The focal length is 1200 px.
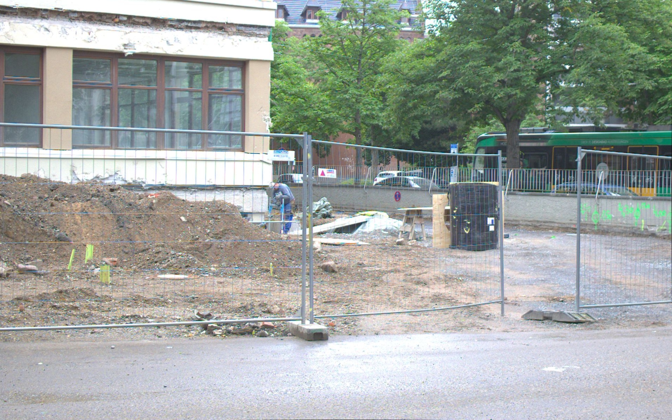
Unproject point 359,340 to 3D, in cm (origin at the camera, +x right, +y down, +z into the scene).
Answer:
(25, 132, 1180)

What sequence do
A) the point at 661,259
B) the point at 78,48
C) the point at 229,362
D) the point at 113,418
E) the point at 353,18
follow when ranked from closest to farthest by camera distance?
the point at 113,418
the point at 229,362
the point at 661,259
the point at 78,48
the point at 353,18

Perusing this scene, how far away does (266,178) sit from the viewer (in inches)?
1323

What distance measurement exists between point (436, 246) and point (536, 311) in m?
12.0

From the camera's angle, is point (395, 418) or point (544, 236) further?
point (544, 236)

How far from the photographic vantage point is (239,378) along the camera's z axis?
9.51 metres

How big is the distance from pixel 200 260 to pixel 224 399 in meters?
10.0

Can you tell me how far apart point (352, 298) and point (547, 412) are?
7702 mm

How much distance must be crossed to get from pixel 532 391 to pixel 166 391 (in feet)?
9.05

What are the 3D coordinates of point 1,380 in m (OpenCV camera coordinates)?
(-2.58, 1.35, 9.31)

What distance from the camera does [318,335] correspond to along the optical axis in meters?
11.6

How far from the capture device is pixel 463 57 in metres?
41.9

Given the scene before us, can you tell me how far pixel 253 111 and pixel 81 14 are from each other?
565cm

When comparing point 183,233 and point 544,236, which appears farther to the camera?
point 544,236

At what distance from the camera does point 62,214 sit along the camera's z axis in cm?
1994

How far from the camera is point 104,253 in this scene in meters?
19.3

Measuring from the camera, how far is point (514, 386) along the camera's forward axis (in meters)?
9.37

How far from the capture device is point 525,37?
42.3 m

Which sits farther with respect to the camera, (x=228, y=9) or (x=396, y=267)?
(x=228, y=9)

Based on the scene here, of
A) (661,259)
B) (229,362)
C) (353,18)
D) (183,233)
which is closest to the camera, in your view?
(229,362)

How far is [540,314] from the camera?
46.0 feet

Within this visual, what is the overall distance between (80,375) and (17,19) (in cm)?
2194

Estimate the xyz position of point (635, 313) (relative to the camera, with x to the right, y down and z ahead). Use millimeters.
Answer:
(3825, 1354, 15223)
